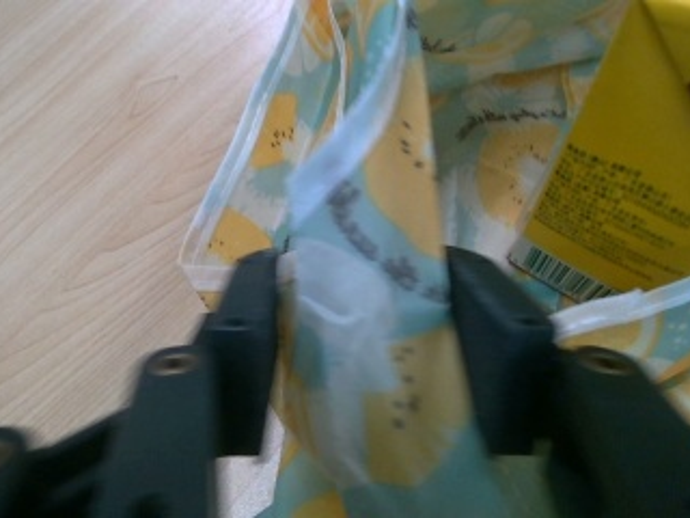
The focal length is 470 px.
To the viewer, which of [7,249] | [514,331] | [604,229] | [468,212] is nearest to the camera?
[514,331]

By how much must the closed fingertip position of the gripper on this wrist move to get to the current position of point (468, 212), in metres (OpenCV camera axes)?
(0.045, -0.025, 0.066)

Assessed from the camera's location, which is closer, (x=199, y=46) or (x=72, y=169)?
(x=72, y=169)

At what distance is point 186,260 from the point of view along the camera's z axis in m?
0.189

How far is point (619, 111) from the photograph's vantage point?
0.095 meters

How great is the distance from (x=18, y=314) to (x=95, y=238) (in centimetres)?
4.6

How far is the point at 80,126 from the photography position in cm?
23.1

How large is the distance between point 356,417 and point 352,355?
1.1cm

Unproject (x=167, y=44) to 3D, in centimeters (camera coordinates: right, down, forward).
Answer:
(-9.7, -11.6, 24.6)

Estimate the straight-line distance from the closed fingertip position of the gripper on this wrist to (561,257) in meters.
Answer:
0.071

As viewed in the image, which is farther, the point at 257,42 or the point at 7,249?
the point at 257,42

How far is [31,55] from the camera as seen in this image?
26.0cm

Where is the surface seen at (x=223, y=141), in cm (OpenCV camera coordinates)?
(-5.7, -5.4, 21.3)

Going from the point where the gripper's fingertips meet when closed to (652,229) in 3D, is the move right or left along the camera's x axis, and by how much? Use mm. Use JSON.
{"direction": "right", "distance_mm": 69}

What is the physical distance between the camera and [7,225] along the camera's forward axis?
0.212 meters

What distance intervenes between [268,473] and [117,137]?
17.3 centimetres

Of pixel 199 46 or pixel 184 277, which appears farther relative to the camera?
pixel 199 46

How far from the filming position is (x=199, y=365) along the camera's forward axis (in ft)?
0.222

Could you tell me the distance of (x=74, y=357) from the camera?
18.0 centimetres

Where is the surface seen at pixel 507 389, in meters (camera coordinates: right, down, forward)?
(0.026, 0.021, 0.076)

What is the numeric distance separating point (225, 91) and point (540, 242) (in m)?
0.162

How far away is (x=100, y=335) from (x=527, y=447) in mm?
165

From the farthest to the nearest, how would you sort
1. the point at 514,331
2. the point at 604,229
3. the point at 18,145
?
the point at 18,145, the point at 604,229, the point at 514,331

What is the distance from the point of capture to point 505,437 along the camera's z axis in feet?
0.258

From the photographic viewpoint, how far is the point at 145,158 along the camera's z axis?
0.709 ft

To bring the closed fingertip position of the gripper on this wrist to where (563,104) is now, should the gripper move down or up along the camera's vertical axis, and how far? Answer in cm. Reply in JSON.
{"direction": "up", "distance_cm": 6.4}

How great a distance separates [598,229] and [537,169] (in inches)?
2.42
